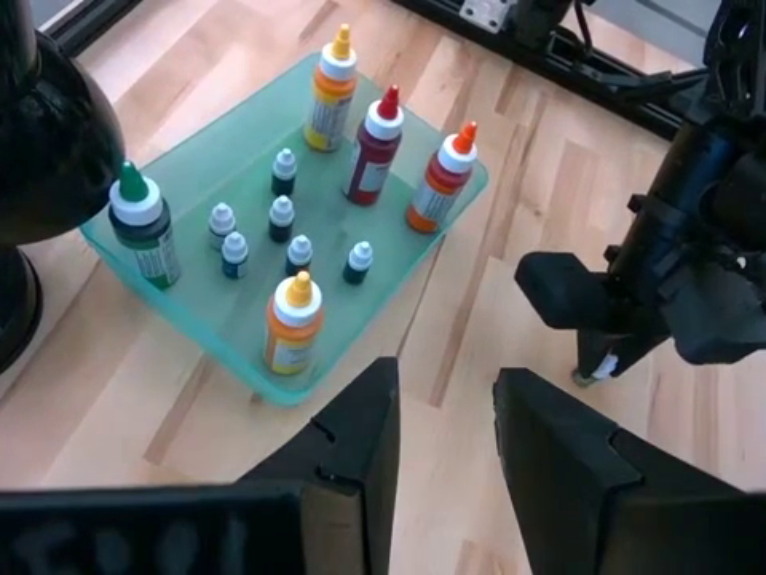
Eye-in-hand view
### Could you tell me how far to the left or right the tray at pixel x=197, y=304 is from the fingers in inches? Tell me briefly.
6.5 inches left, more or less.

### Robot self-check: advance 5.1 inches in gripper direction; still short of the tray at pixel x=197, y=304?
Yes.

